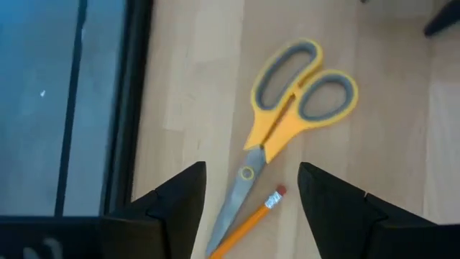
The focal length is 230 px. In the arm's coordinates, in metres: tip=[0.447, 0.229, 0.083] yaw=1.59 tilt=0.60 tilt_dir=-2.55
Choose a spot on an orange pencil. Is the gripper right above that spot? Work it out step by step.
Orange pencil: at (274, 198)
Where the gripper would land: (281, 169)
Gap right in the picture ~ -0.005 m
Gap up in the picture ~ -0.023 m
Picture right, in the arm's axes = (cos(yaw), sin(yaw)) = (cos(1.59), sin(1.59)) = (-0.019, 1.000)
Picture up, in the arm's axes = (-sin(yaw), cos(yaw)) = (-1.000, -0.019)
Move = gap right * picture right + gap up * picture up = -0.005 * (-0.019, 1.000) + (-0.023) * (-1.000, -0.019) = (0.023, -0.005) m
New position = tip + move = (0.447, 0.229) + (0.023, -0.005) = (0.470, 0.224) m
Distance to move = sqrt(0.023**2 + (-0.005)**2) = 0.024 m
Lined up (within 0.02 m)? 0.024 >= 0.02, so no
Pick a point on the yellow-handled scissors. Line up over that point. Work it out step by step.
Yellow-handled scissors: at (282, 119)
Where the gripper would land: (281, 169)
Gap right in the picture ~ 0.004 m
Gap up in the picture ~ 0.039 m
Picture right, in the arm's axes = (cos(yaw), sin(yaw)) = (cos(1.59), sin(1.59)) = (-0.019, 1.000)
Picture up, in the arm's axes = (-sin(yaw), cos(yaw)) = (-1.000, -0.019)
Move = gap right * picture right + gap up * picture up = 0.004 * (-0.019, 1.000) + 0.039 * (-1.000, -0.019) = (-0.039, 0.003) m
New position = tip + move = (0.447, 0.229) + (-0.039, 0.003) = (0.408, 0.232) m
Distance to move = sqrt((-0.039)**2 + 0.003**2) = 0.039 m
Already lined up (within 0.02 m)? 0.039 >= 0.02, so no
